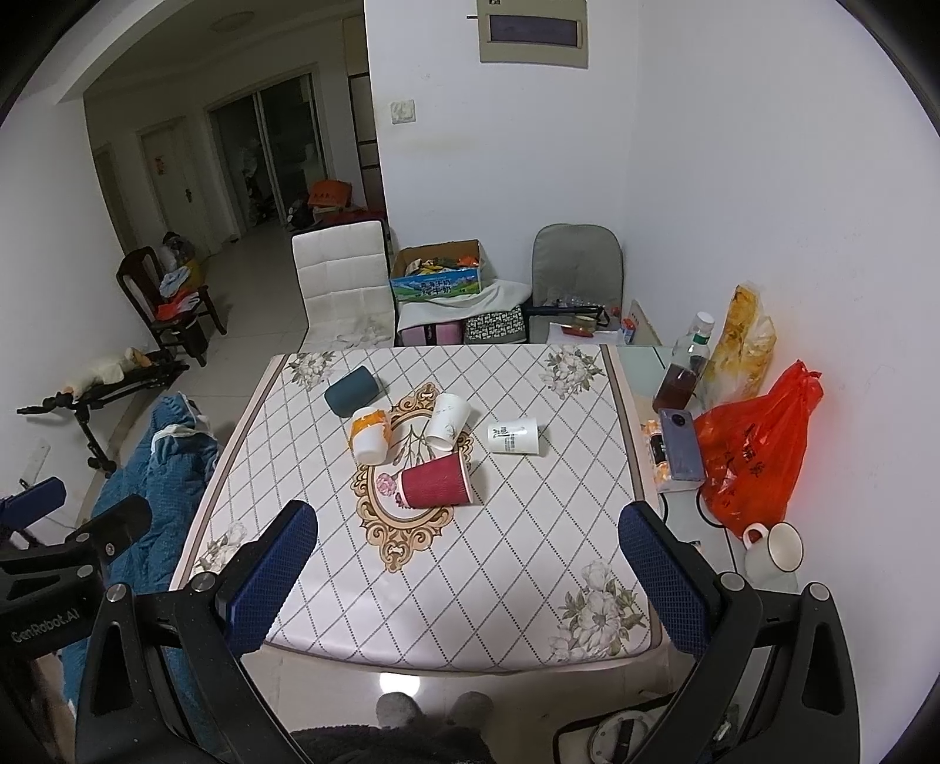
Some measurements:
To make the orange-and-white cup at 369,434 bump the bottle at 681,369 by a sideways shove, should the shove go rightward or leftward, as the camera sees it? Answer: rightward
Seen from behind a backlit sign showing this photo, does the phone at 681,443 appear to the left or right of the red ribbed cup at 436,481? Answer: left
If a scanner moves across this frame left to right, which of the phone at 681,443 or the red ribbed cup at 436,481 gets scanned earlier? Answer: the red ribbed cup
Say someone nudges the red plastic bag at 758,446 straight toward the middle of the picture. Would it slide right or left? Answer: left
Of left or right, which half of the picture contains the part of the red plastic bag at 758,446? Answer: right
